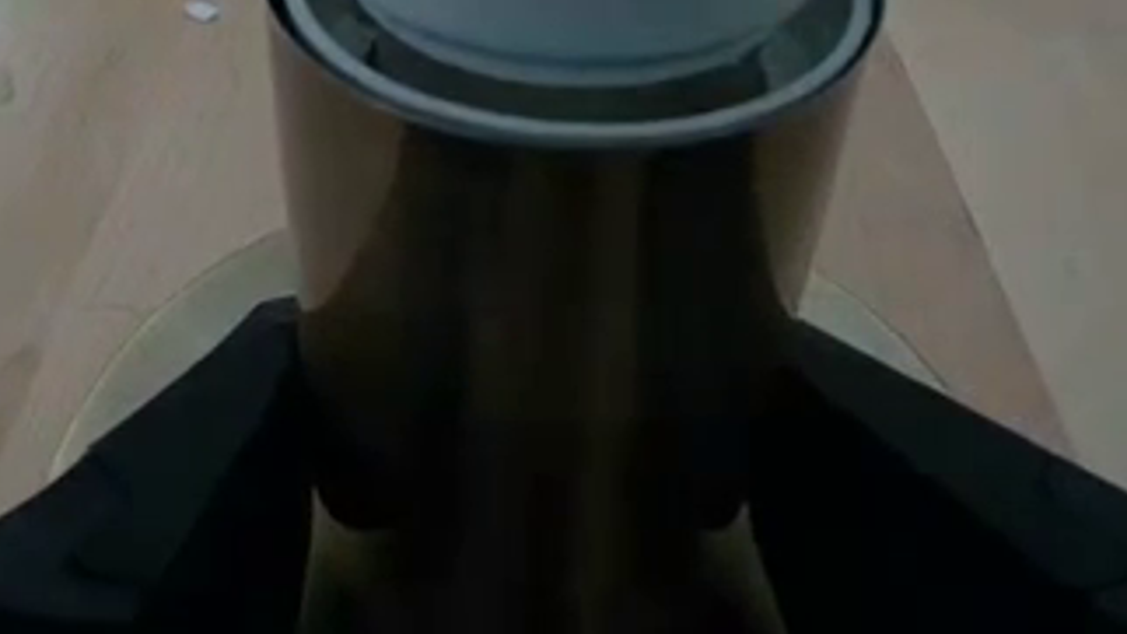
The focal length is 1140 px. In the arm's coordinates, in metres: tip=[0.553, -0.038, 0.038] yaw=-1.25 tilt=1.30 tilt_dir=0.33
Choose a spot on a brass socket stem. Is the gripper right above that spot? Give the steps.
Brass socket stem: pixel (554, 401)
Going straight down, the gripper lands at: (517, 555)
Gap right in the picture ≈ -0.001 m
Gap up in the picture ≈ -0.026 m (measured parallel to the ground, though from here the point appears above the landing spot)
Picture right, in the arm's axes = (cos(yaw), sin(yaw)) = (cos(-1.25), sin(-1.25)) = (0.315, -0.949)
Picture up, in the arm's axes = (-sin(yaw), cos(yaw)) = (0.949, 0.315)
Move = gap right * picture right + gap up * picture up = -0.001 * (0.315, -0.949) + (-0.026) * (0.949, 0.315) = (-0.025, -0.007) m
Target = tip + move = (0.553, -0.038) + (-0.025, -0.007) = (0.528, -0.045) m
Length of the move = sqrt((-0.025)^2 + (-0.007)^2) = 0.026 m
Lined up (within 0.02 m)? 0.026 >= 0.02, so no
